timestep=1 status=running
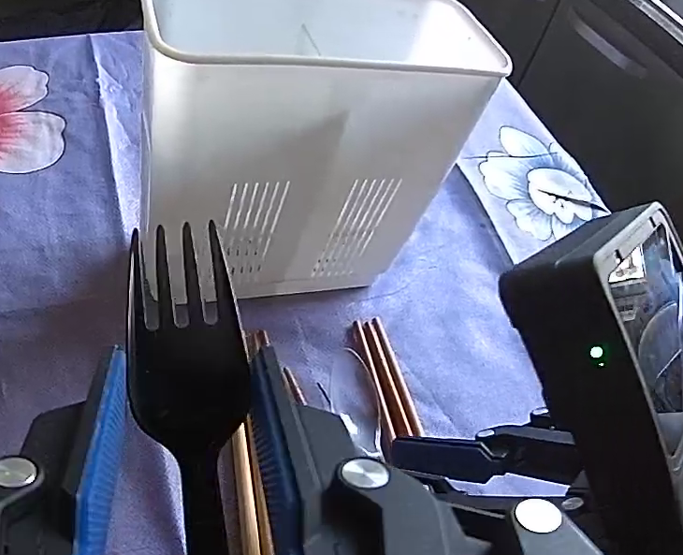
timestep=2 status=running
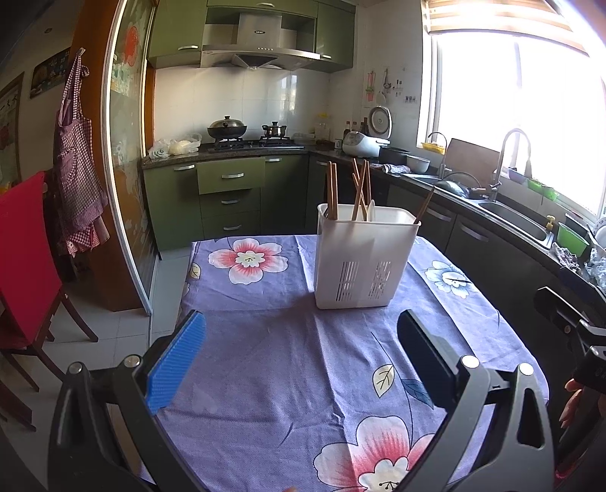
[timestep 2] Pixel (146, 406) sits 2 inches from the camera.
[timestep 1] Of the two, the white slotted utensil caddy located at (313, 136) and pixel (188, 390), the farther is the white slotted utensil caddy located at (313, 136).
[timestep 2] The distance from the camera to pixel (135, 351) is 36 inches.
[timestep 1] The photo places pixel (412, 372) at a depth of 12 inches.
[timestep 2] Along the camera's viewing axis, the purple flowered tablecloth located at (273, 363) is 11 inches out.
